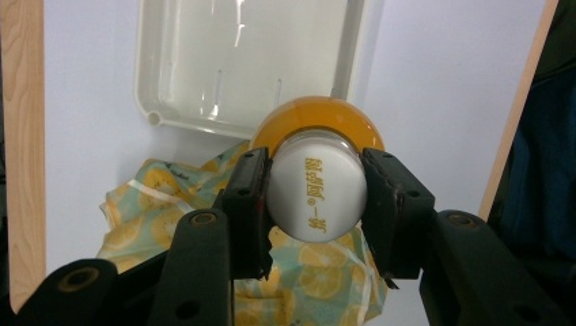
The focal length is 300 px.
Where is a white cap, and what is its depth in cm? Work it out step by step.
Position in the image: (317, 186)
Endpoints: (269, 186), (366, 186)
Apparent size = 366 - 269 = 97 px
Physical size ~ 3.0 cm
Distance from the camera = focal length * physical size / apparent size = 300 * 3.0 / 97 = 9.3 cm
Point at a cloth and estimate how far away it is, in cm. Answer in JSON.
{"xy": [322, 288], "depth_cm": 29.8}
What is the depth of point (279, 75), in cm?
30.0
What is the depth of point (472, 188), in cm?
30.5
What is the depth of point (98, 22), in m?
0.314
